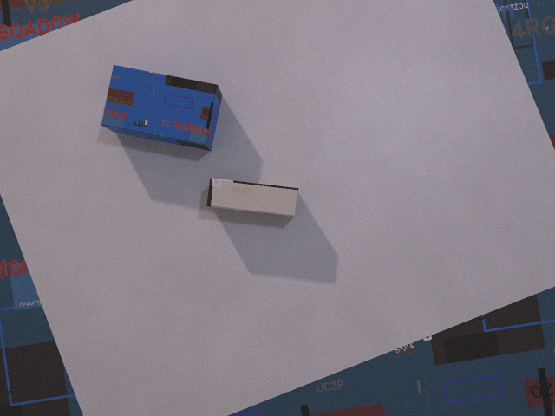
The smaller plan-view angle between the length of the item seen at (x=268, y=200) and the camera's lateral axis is 7°.
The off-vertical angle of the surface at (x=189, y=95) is 90°.
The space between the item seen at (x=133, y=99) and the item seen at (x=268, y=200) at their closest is 0.023 meters.
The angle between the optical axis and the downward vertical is 2°.
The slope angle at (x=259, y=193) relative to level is 0°.
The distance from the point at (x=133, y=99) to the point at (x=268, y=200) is 0.116 meters.
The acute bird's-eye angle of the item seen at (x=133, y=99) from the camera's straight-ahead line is 78°.
